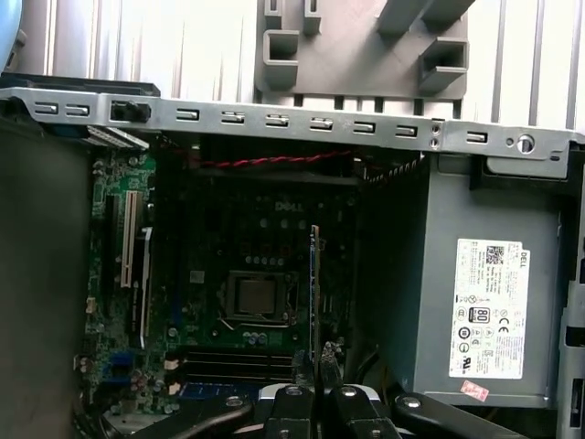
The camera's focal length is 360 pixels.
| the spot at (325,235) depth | 34.1cm |
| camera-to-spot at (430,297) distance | 20.2cm |
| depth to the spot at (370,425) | 9.1cm |
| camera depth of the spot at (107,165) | 33.1cm |
